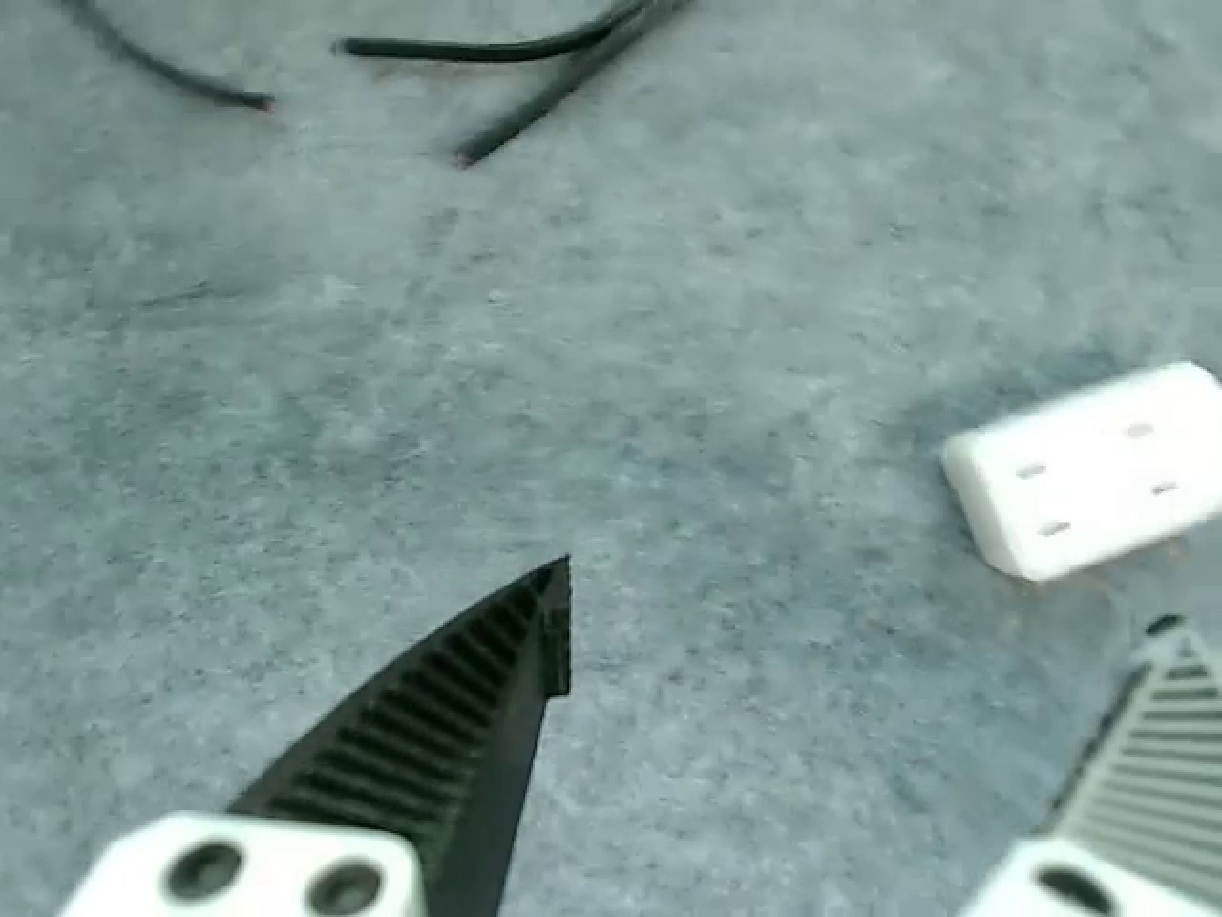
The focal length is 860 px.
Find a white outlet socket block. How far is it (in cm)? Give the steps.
Location: (1075, 482)
Edges: (1071, 396), (1127, 550)
Size in pixels = sqrt((1127 - 1071)**2 + (550 - 396)**2) = 164 px
Actual size ~ 3.1 cm
Distance from the camera = focal length * actual size / size in pixels = 860 * 3.1 / 164 = 16.3 cm
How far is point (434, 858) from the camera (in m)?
0.08
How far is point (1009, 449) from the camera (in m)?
0.17
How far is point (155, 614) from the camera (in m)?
0.21
